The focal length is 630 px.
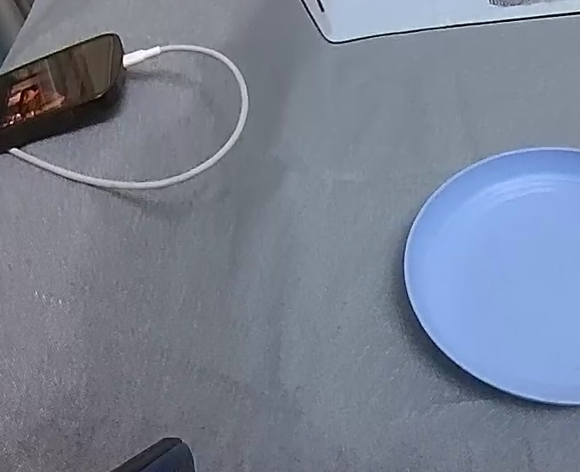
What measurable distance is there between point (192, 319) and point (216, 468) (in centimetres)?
8.0

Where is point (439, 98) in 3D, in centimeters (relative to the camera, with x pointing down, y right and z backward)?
(-12.0, 12.6, -52.0)

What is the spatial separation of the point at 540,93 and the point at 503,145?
0.242ft

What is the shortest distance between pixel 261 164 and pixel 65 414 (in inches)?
9.40

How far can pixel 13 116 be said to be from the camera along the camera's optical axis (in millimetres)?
331

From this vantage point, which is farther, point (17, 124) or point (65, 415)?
point (17, 124)

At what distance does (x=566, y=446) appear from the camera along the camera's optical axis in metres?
0.301

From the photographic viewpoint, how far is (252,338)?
358 mm

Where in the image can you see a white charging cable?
(245, 106)

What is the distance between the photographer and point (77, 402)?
26.1 centimetres

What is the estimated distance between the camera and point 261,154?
0.446 metres

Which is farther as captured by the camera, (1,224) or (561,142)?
(561,142)

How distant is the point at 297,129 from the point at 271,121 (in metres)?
0.032

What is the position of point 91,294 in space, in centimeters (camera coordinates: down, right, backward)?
(2.6, -9.7, -29.0)

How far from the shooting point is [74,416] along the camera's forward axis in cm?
25.7

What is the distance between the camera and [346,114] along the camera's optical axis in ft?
1.733

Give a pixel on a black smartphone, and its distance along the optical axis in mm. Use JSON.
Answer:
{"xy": [7, 107], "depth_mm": 340}

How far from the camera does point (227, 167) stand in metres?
0.396

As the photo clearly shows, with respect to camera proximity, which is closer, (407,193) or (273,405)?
(273,405)

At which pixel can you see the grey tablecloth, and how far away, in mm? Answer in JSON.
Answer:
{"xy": [251, 321], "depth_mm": 364}
